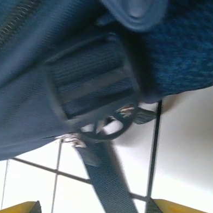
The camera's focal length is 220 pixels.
the strap at 114,195 approach-axis distance ahead of gripper = 61 millimeters
the strap at 114,195 horizontal offset from tool tip = 17 millimeters to the right
